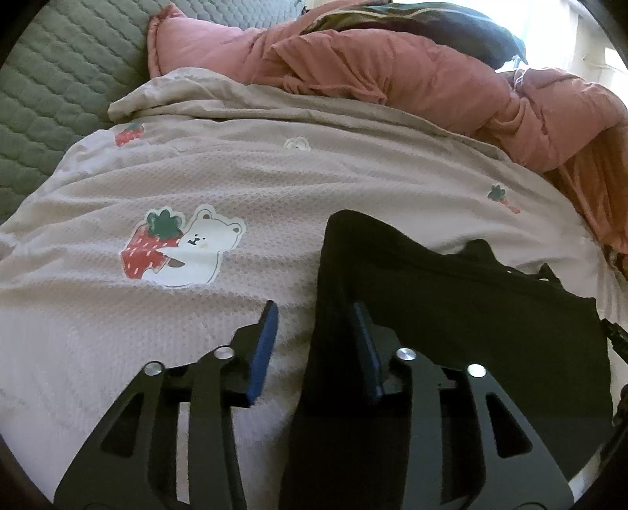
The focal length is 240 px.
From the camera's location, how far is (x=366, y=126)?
32.7cm

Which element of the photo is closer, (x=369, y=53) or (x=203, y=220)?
(x=203, y=220)

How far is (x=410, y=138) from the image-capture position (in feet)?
1.070

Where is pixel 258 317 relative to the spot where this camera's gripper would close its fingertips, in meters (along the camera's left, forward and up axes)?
(0.032, 0.007, -0.005)

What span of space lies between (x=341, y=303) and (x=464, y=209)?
20.5 centimetres

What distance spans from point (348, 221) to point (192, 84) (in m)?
0.373

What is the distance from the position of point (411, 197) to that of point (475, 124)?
0.281 m

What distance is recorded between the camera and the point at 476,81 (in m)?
0.276

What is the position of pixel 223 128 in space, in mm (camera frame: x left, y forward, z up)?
(124, 288, 169)

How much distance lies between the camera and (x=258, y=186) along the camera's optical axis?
0.211 m

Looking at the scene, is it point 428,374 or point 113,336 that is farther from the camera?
point 113,336

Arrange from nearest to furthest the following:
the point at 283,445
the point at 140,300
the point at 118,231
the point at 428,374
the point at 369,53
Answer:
the point at 428,374 < the point at 283,445 < the point at 140,300 < the point at 118,231 < the point at 369,53

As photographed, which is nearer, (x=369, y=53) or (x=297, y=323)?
(x=297, y=323)

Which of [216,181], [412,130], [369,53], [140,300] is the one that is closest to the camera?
[140,300]

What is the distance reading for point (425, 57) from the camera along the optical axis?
281 millimetres

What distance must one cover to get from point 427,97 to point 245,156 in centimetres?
30.9

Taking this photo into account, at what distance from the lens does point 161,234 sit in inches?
6.40

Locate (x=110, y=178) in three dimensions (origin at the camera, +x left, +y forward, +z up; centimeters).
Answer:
(21.8, 18.3, 7.7)

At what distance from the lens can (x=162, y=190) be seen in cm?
19.0

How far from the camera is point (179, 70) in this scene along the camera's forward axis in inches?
11.83

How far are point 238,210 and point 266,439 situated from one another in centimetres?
16.4

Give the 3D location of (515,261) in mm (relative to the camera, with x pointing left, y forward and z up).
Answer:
(-226, 200, -12)

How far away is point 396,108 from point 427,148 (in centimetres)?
8.8

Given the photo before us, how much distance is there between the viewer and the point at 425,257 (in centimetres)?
15.7

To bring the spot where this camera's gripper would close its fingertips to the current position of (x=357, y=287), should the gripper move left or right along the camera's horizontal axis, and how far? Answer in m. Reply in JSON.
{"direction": "right", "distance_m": 0.026}

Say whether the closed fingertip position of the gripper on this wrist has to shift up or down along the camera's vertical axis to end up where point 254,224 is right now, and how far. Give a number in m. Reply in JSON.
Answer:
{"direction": "up", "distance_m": 0.055}

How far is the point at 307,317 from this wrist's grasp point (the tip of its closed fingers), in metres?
0.014
